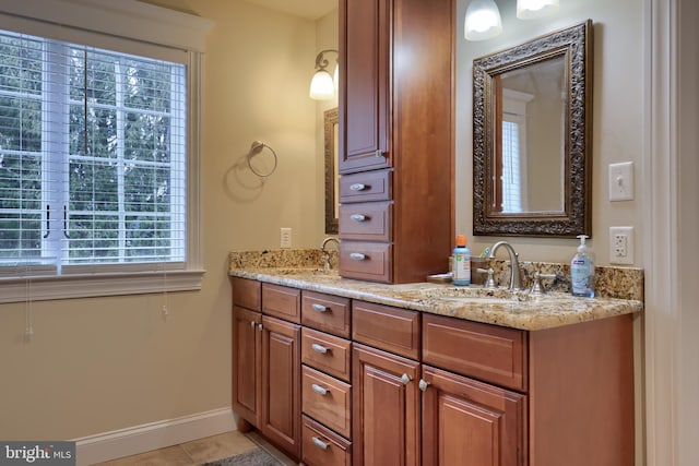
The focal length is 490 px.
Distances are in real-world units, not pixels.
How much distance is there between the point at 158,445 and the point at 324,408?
1.11 metres

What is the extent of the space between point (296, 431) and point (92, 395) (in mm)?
1036

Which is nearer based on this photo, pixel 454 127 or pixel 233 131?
pixel 454 127

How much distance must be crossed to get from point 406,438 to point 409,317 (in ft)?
1.32

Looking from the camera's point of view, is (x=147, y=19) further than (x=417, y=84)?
Yes

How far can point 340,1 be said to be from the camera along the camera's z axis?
2340mm

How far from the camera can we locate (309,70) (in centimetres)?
310

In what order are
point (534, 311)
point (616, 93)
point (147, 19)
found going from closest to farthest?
point (534, 311) < point (616, 93) < point (147, 19)

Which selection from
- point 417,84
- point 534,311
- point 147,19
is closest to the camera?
point 534,311

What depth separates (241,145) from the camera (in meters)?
2.84

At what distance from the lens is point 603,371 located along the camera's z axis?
1.47 metres

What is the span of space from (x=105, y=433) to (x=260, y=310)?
0.96 metres

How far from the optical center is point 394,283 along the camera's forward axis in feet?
6.74

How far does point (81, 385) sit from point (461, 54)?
7.69 feet

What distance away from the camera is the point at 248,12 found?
2857 millimetres

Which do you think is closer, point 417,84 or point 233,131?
point 417,84

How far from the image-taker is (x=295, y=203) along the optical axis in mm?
3055

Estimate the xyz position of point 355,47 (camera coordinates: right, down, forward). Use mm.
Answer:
(27, -843, 2244)

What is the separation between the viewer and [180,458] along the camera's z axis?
8.05ft

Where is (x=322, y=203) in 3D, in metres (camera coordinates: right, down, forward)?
(-0.17, -0.18, 3.08)

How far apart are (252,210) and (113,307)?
90 cm

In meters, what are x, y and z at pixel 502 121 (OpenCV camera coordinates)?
(0.61, -0.44, 1.97)

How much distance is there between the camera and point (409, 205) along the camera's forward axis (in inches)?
81.7
